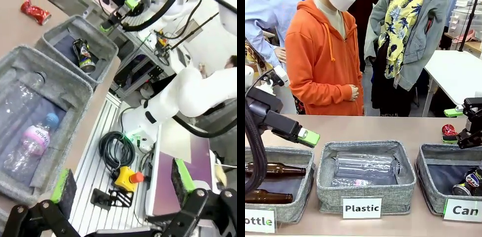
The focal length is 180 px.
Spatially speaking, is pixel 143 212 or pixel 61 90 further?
pixel 143 212

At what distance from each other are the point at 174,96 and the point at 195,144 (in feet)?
1.48

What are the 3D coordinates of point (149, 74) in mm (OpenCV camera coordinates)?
(325, -457, 1796)

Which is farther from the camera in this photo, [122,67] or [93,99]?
[122,67]

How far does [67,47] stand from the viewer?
586 mm

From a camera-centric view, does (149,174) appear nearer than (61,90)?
No

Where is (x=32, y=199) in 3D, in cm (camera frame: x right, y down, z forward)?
(-13.0, 12.3, 23.0)

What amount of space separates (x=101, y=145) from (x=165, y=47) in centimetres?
160.7

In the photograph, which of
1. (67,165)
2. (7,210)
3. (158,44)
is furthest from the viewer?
(158,44)

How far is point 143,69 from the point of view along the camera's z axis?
2048 millimetres

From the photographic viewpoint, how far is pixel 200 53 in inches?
114.44

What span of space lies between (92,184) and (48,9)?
0.72 m

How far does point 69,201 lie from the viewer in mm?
115

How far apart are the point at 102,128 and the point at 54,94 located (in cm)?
32.3

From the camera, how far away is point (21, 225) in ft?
0.24

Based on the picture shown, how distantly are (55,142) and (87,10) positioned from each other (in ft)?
4.87

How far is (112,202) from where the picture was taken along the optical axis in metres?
0.59

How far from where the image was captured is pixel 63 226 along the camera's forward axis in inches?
3.01

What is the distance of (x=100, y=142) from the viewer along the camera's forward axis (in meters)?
0.68

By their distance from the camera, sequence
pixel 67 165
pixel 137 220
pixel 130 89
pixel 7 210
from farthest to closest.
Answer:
pixel 130 89
pixel 137 220
pixel 67 165
pixel 7 210

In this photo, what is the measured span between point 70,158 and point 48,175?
11.1 cm

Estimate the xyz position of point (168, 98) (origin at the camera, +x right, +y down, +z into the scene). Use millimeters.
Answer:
(190, -76, 657)

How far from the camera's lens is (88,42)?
2.167 feet
